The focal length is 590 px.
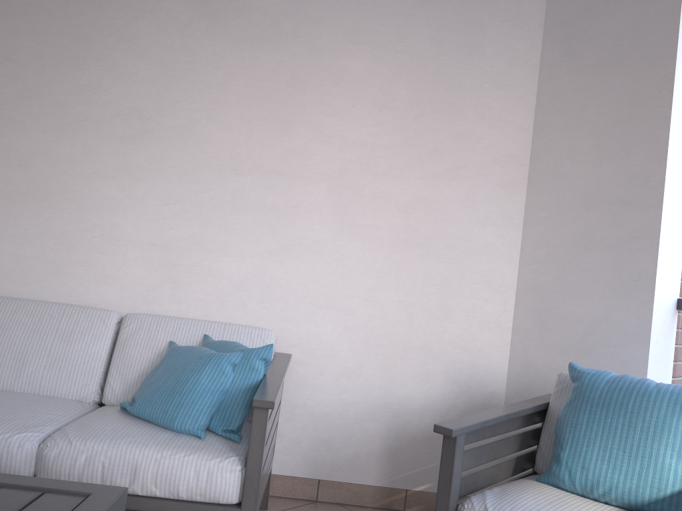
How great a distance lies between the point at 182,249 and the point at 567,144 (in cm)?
181

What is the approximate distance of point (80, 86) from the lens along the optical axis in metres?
2.74

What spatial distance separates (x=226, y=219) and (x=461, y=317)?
1174 mm

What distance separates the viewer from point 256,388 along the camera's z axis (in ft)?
7.02

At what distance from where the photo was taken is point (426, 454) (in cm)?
269

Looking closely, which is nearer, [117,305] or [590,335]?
[590,335]

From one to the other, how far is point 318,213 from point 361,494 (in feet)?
4.25

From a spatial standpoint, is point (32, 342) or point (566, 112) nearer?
point (32, 342)

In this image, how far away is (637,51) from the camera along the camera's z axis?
98.0 inches

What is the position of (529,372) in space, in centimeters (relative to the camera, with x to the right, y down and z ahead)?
(85, 52, 265)

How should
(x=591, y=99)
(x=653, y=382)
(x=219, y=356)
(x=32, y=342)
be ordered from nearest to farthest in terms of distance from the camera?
(x=653, y=382), (x=219, y=356), (x=32, y=342), (x=591, y=99)

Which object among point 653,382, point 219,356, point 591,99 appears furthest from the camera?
point 591,99

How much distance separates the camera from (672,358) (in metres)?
2.56

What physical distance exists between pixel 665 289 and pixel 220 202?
1.95m

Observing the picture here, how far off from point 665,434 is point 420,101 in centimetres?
172

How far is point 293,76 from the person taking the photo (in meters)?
2.76

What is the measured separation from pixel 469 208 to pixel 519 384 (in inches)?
32.9

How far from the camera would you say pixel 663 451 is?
5.67 feet

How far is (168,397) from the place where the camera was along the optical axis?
208cm

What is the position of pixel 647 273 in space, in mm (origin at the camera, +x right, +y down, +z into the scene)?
(1225, 73, 2360)

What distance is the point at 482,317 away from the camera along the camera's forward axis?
273 cm

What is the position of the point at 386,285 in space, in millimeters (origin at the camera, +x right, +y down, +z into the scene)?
(210, 140, 2724)

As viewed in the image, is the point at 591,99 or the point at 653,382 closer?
the point at 653,382
